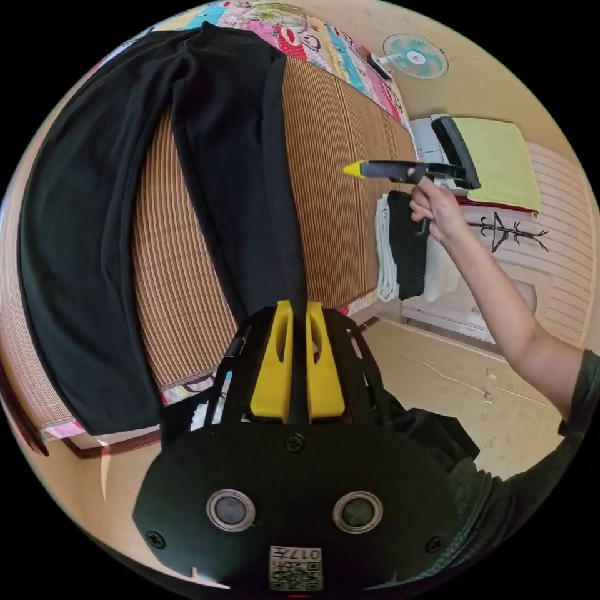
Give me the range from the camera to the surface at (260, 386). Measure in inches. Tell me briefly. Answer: Roughly 2.7 inches from the viewpoint.
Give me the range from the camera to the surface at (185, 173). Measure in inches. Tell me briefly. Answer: Roughly 6.7 inches from the viewpoint.
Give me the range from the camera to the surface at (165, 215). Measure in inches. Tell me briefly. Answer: Roughly 6.9 inches from the viewpoint.
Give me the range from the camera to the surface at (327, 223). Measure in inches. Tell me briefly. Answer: Roughly 13.8 inches from the viewpoint.
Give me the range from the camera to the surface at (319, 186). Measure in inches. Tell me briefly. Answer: Roughly 12.4 inches from the viewpoint.
